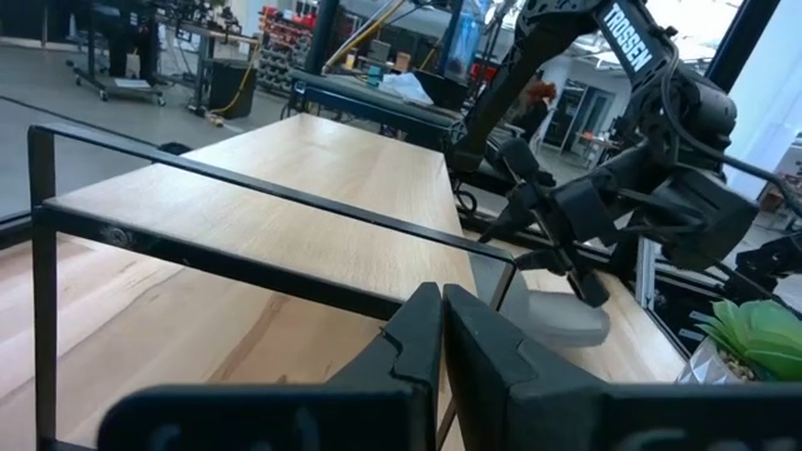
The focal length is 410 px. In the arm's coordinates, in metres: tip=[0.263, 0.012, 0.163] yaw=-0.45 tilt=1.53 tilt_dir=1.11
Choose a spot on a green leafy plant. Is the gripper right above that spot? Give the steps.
Green leafy plant: pixel (753, 330)
Where the gripper would land: below the picture
Offset right in the picture ≈ 0.253 m
Offset up in the picture ≈ 0.138 m
Picture right, in the arm's axes = (cos(yaw), sin(yaw)) = (cos(-0.45), sin(-0.45)) = (0.900, -0.435)
Picture up, in the arm's axes = (-sin(yaw), cos(yaw)) = (0.435, 0.900)
Move = offset right · picture right + offset up · picture up = 0.253 · (0.900, -0.435) + 0.138 · (0.435, 0.900) = (0.288, 0.014) m
Target = tip + move = (0.263, 0.012) + (0.288, 0.014) = (0.551, 0.026) m
Distance to move = √(0.288² + 0.014²) = 0.288 m
Lined up (within 0.02 m)? 0.288 ≥ 0.02, so no
